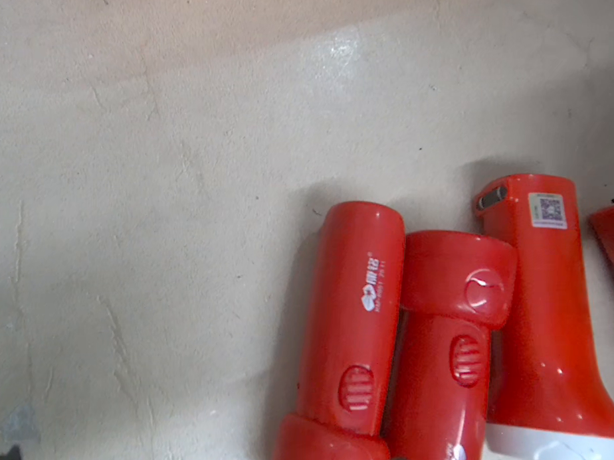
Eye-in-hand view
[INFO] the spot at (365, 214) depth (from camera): 0.199 m.
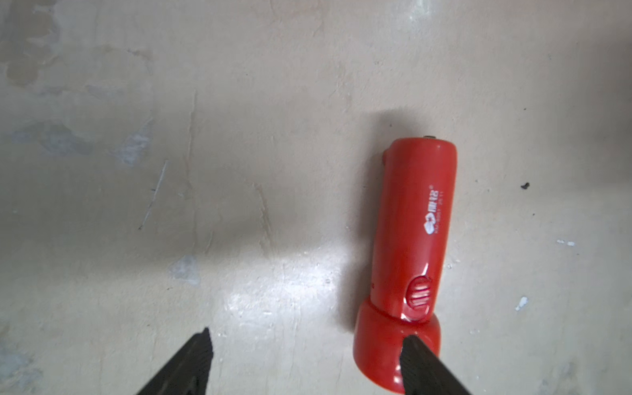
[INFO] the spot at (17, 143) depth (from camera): 0.135 m.
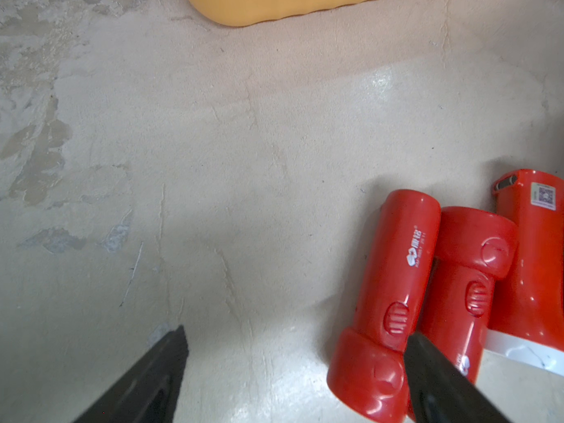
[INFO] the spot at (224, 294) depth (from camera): 0.188 m.
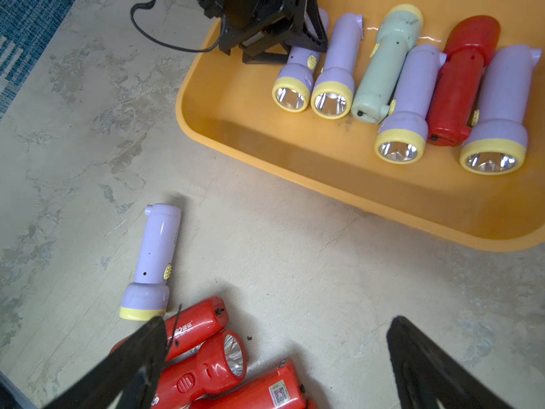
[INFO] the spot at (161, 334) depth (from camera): 0.095 m.
